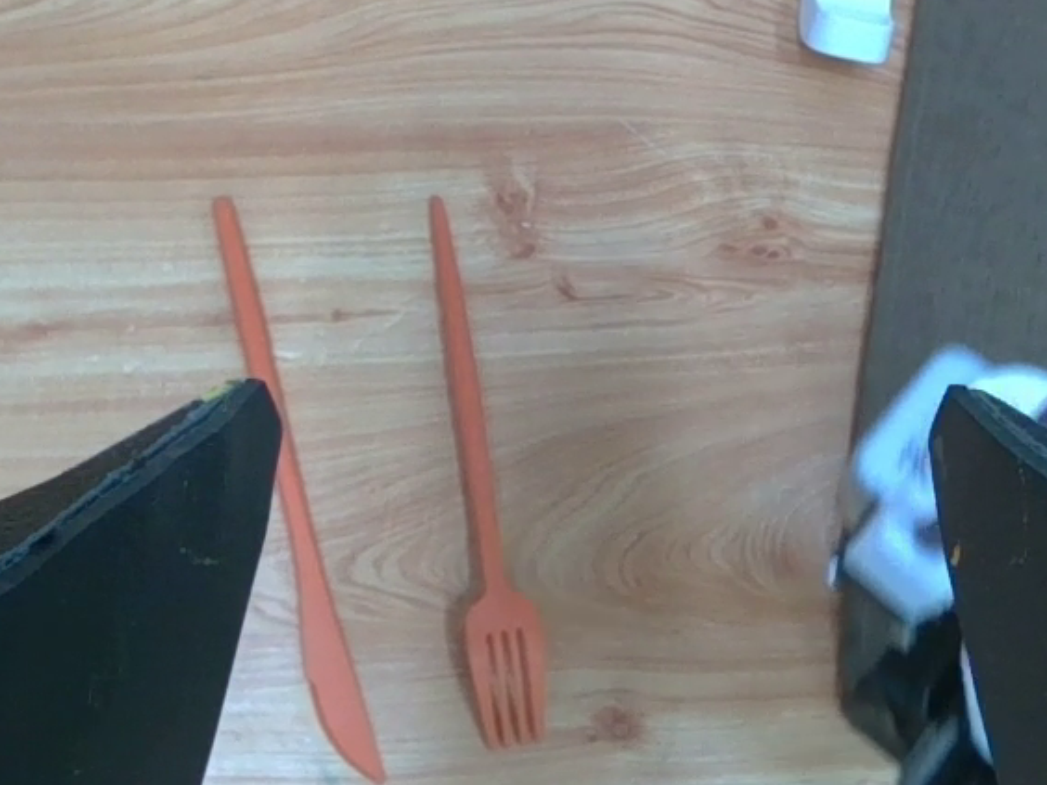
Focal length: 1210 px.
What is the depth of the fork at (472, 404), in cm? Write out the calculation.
Actual size ≈ 17.3 cm
Endpoints: (447, 211), (518, 744)
Size in the image = √((518 − 447)² + (744 − 211)²) = 538 px
Depth = focal length × actual size / size in the image = 1210 × 17.3 / 538 = 38.9 cm
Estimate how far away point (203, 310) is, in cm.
38.8
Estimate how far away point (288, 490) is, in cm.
37.7
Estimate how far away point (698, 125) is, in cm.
43.8
